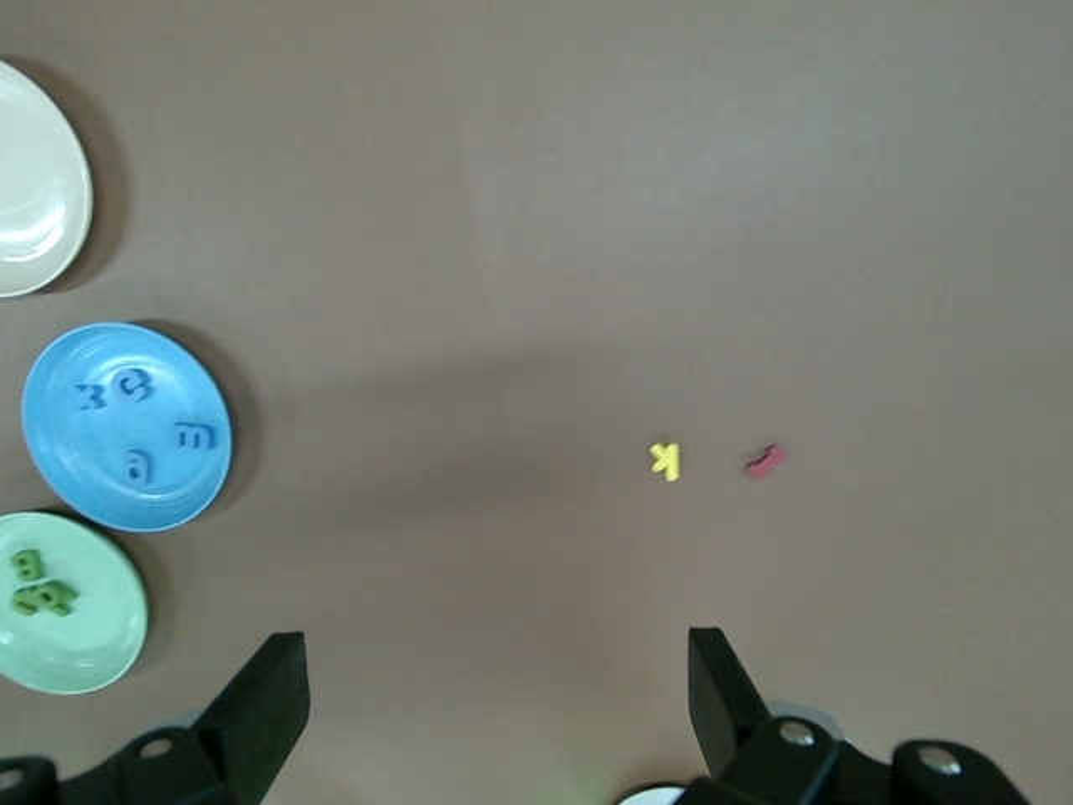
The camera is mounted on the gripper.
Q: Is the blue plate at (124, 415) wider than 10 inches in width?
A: nope
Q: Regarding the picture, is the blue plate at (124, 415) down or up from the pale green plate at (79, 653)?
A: up
